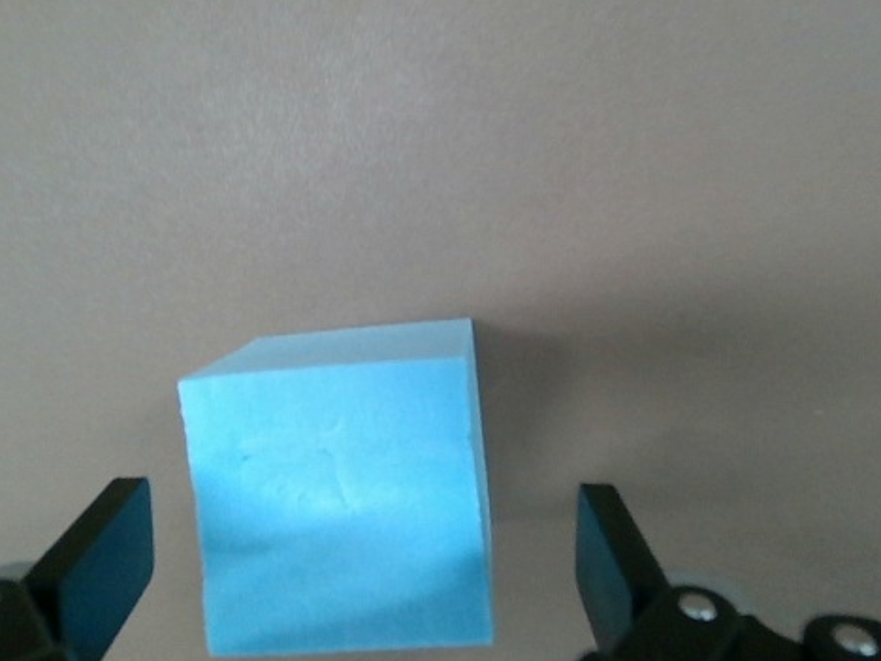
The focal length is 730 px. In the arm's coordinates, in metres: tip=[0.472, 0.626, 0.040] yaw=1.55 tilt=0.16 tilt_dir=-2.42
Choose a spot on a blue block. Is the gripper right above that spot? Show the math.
Blue block: at (341, 513)
Going straight down, the gripper lands at: (370, 497)
Offset right in the image ≈ -0.003 m
Offset up in the image ≈ 0.003 m
Image right, in the arm's axes = (cos(yaw), sin(yaw)) = (cos(1.55), sin(1.55)) = (0.021, 1.000)
Image up, in the arm's axes = (-sin(yaw), cos(yaw)) = (-1.000, 0.021)
Move = offset right * image right + offset up * image up = -0.003 * (0.021, 1.000) + 0.003 * (-1.000, 0.021) = (-0.003, -0.003) m
New position = tip + move = (0.472, 0.626) + (-0.003, -0.003) = (0.469, 0.623) m
Length of the move = sqrt((-0.003)^2 + (-0.003)^2) = 0.004 m
Lined up (within 0.02 m)? 0.004 < 0.02, so yes
